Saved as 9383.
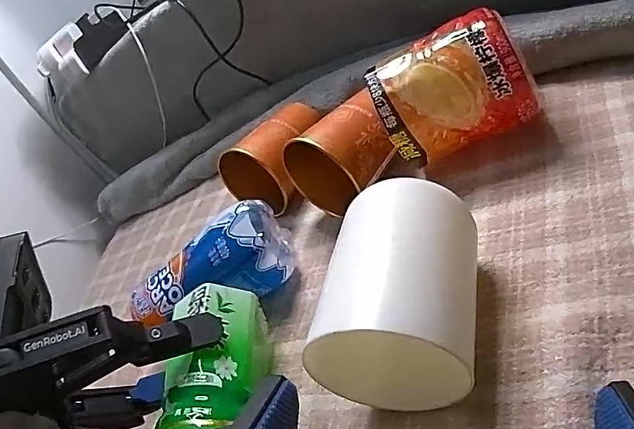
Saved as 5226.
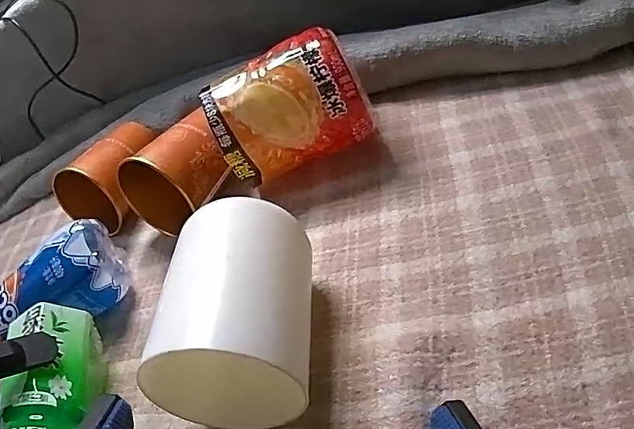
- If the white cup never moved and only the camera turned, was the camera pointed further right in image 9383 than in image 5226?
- no
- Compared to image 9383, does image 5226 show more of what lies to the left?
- no
